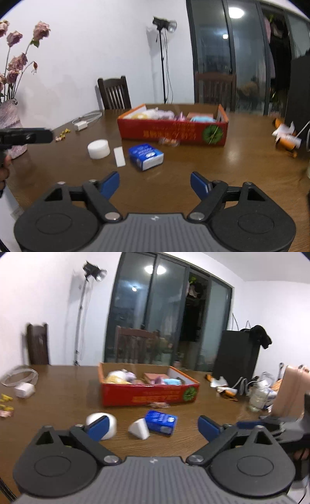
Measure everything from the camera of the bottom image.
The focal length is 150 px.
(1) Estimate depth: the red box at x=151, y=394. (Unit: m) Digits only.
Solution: 0.429
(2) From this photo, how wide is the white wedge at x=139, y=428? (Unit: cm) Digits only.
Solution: 4.0
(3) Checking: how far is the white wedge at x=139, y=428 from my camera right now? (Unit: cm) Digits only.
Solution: 29.4
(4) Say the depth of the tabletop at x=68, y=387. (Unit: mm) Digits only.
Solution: 455
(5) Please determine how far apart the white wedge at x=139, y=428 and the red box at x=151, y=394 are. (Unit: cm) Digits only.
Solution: 14.9
